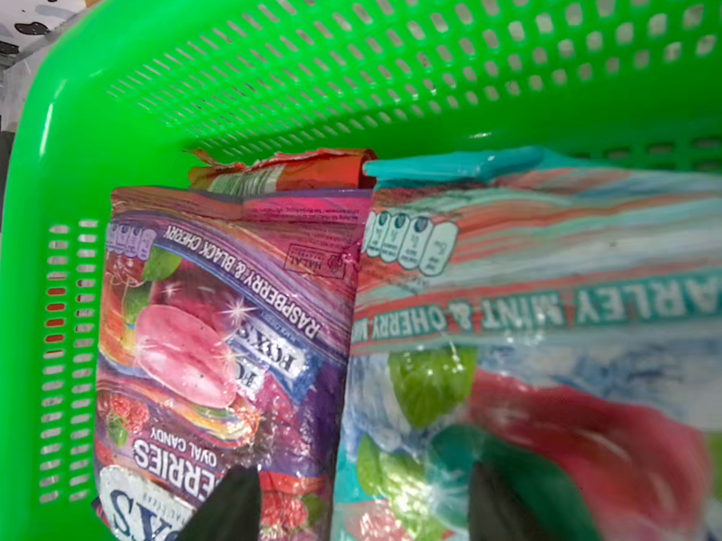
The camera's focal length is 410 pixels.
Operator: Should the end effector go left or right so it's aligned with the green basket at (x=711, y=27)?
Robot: right
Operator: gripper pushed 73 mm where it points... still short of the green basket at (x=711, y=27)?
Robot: nope
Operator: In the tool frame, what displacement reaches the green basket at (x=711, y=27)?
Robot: right: 85 mm, then up: 88 mm, then forward: 53 mm
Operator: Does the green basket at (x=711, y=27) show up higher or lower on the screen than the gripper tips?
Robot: higher
